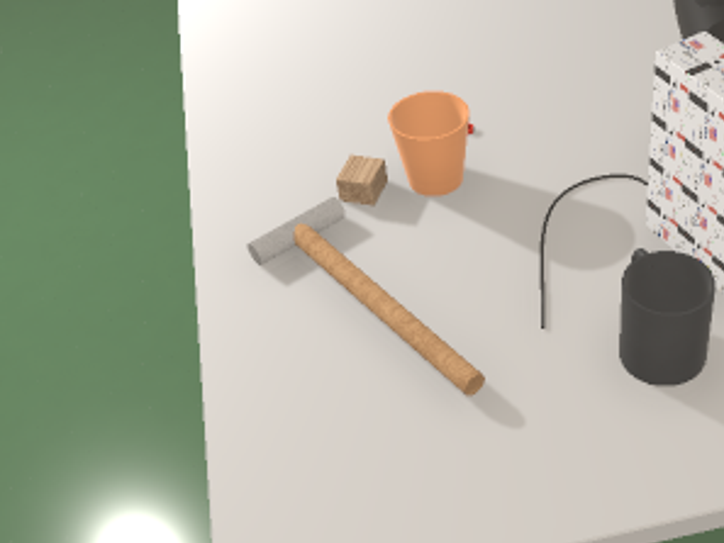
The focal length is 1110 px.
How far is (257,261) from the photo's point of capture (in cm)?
121.1

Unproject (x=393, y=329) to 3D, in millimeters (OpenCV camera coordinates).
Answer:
(31, 58, 1099)

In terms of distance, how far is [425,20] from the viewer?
60.21 inches

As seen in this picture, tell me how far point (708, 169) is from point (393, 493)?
0.420 metres

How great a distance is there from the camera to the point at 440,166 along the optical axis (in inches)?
48.02

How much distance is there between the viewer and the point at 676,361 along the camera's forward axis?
990 millimetres

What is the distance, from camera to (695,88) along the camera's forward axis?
0.991 metres

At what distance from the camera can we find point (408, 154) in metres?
1.217

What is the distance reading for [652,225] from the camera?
1163 mm

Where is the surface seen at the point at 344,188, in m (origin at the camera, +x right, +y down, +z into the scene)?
(-0.019, -0.093, 1.256)

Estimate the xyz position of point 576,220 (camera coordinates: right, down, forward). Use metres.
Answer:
(0.234, -0.056, 1.197)

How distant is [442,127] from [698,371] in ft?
1.395

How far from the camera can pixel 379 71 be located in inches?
57.19

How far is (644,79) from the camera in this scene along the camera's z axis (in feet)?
4.490
